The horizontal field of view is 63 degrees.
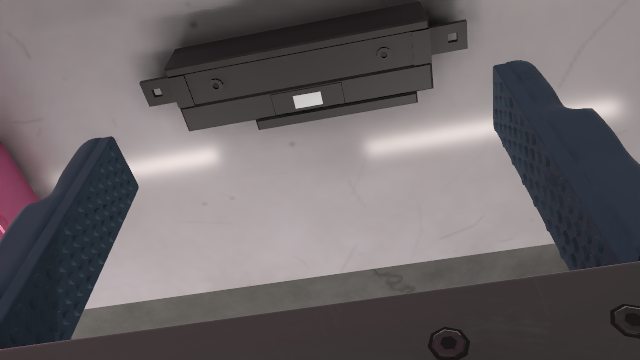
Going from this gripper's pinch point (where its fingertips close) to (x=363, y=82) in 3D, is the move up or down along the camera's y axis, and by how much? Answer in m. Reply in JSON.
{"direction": "up", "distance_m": 0.020}

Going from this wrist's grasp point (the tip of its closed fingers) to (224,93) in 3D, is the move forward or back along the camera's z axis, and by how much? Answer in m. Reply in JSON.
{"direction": "forward", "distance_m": 0.034}

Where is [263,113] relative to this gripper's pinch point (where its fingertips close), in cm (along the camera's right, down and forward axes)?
(-1.6, -1.0, 3.8)

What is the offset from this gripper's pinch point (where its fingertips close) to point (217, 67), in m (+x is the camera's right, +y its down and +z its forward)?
(-0.030, -0.024, 0.027)

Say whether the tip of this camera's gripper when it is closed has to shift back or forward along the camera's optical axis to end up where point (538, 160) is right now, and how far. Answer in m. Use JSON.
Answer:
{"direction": "back", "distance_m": 0.041}

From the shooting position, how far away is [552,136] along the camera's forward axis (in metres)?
0.11

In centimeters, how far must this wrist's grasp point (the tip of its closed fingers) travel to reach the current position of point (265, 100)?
4.1

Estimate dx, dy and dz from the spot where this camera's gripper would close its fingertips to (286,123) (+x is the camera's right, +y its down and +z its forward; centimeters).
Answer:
(-0.7, -0.6, 4.1)

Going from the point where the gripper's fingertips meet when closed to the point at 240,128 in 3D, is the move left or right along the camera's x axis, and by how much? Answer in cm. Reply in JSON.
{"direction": "left", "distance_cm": 2.8}

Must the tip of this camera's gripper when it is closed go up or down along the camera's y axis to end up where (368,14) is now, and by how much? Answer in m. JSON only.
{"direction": "up", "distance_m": 0.044}

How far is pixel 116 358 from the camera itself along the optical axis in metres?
0.07

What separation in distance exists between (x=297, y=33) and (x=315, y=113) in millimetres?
29

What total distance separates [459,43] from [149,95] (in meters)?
0.12

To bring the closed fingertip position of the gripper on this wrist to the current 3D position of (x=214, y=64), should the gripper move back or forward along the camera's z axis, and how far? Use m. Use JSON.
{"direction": "forward", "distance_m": 0.027}

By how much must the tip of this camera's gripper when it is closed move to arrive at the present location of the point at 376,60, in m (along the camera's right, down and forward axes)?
(0.025, -0.027, 0.027)

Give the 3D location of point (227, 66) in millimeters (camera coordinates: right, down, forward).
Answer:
(-32, -40, 182)

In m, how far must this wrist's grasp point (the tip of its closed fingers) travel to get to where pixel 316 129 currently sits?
0.07

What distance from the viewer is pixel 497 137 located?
0.22m

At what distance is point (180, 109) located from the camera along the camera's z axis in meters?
0.19
